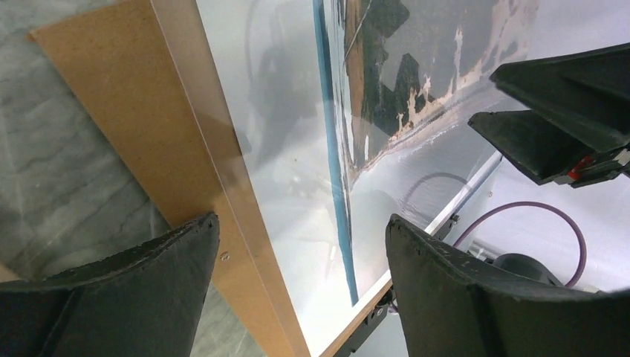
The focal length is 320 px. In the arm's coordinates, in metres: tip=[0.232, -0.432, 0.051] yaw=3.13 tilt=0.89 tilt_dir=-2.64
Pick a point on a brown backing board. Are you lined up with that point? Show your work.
Brown backing board: pixel (105, 48)
Spot straight below the gripper: (262, 196)
Error right in the picture ≈ -0.054 m
Error up in the picture ≈ 0.075 m
Picture right, in the arm's axes = (cos(yaw), sin(yaw)) = (cos(3.13), sin(3.13)) = (-1.000, 0.012)
Picture up, in the arm's axes = (-sin(yaw), cos(yaw)) = (-0.012, -1.000)
Move = error right × picture right + error up × picture up = -0.054 × (-1.000, 0.012) + 0.075 × (-0.012, -1.000) = (0.053, -0.076) m
Target = tip + move = (0.232, -0.432) + (0.053, -0.076) = (0.285, -0.508) m
Distance to move = √(0.053² + (-0.076)²) = 0.093 m
Lined up (within 0.02 m)? 0.093 ≥ 0.02, so no
